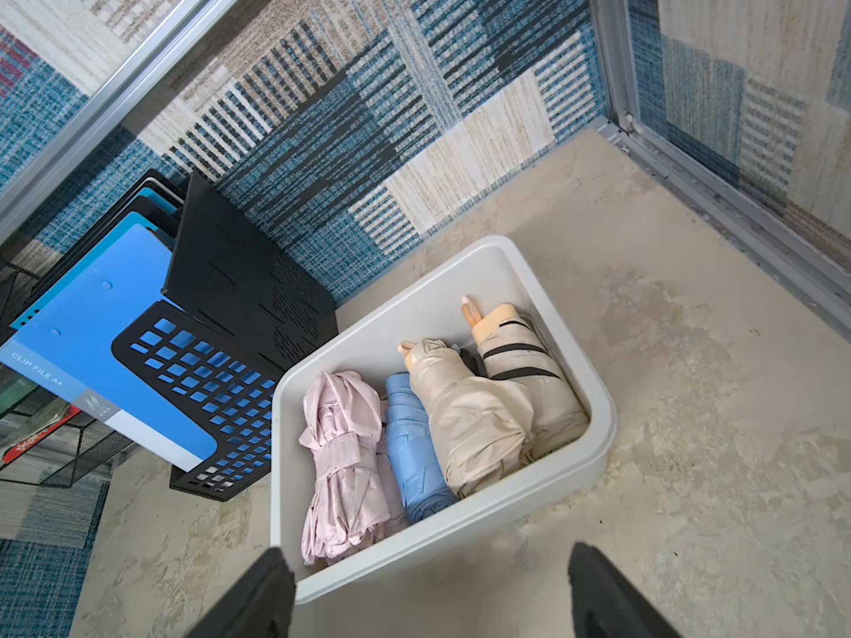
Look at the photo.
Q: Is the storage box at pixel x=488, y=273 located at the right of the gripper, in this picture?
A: Yes.
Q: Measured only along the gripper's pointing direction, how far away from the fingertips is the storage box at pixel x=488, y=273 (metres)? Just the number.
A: 0.323
